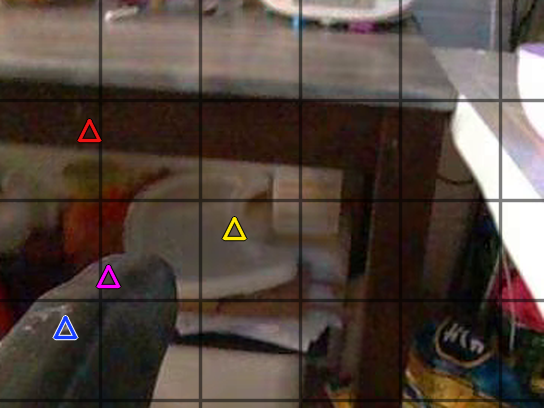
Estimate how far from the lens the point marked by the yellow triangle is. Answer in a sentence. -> The depth is 1151 mm.
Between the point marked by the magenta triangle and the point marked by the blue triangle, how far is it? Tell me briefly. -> 14 mm or so.
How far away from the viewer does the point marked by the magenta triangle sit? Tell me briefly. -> Roughly 85 mm from the viewpoint.
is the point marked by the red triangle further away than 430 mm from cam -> yep
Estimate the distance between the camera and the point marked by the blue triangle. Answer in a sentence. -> It's about 72 mm away.
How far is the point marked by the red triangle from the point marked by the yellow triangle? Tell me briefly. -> roughly 531 mm
